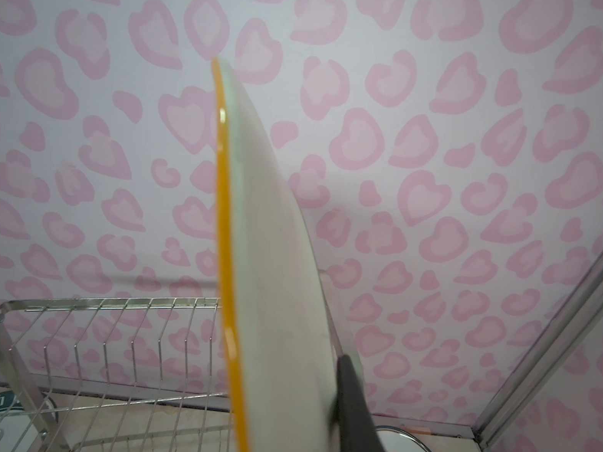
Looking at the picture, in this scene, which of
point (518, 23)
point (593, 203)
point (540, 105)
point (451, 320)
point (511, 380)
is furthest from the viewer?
point (511, 380)

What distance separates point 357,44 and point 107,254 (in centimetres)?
45.9

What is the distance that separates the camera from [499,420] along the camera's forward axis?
1.630 ft

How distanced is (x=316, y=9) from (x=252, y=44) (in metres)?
0.08

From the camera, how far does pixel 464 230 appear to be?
0.37 m

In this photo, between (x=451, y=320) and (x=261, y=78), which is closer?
(x=261, y=78)

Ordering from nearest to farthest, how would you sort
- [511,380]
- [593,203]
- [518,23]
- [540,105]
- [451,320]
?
[518,23] → [540,105] → [593,203] → [451,320] → [511,380]

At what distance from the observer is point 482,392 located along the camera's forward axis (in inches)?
20.11

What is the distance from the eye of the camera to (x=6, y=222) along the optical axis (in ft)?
1.33

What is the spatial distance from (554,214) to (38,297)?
830 mm

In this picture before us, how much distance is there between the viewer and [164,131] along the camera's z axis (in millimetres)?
343

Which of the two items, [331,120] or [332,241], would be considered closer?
[331,120]

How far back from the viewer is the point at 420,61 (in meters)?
0.29

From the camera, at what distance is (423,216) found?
36.5cm

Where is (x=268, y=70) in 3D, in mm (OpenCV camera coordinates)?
(-38, -173, 309)

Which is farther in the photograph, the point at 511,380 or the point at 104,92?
the point at 511,380

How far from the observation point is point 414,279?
0.41 metres

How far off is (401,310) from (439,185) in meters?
0.21

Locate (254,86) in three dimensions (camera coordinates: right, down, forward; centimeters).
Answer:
(-5.6, -15.9, 31.6)

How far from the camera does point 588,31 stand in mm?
267

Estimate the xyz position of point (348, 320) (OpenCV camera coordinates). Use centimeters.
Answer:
(8.5, 15.6, 45.1)

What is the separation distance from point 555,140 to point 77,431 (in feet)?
2.77

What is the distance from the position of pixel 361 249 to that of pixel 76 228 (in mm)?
436
